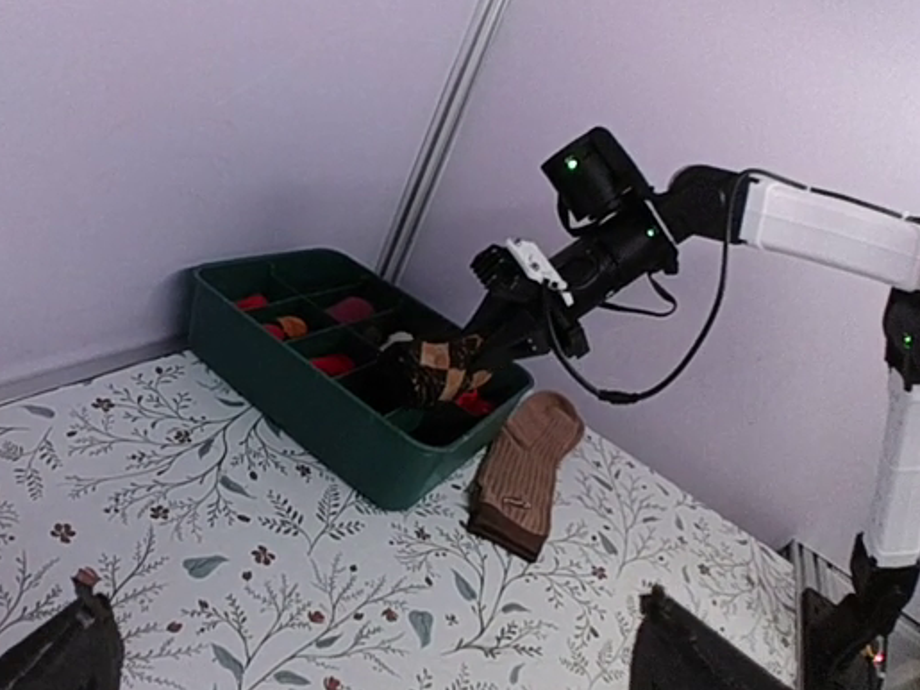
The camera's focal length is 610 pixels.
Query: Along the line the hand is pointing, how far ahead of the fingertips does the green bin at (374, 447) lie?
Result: 33.6 centimetres.
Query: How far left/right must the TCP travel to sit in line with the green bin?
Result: 0.1 centimetres right.
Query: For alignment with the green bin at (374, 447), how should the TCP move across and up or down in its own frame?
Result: 0.1 centimetres right; 20.6 centimetres down.
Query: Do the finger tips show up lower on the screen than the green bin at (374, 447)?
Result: Yes.
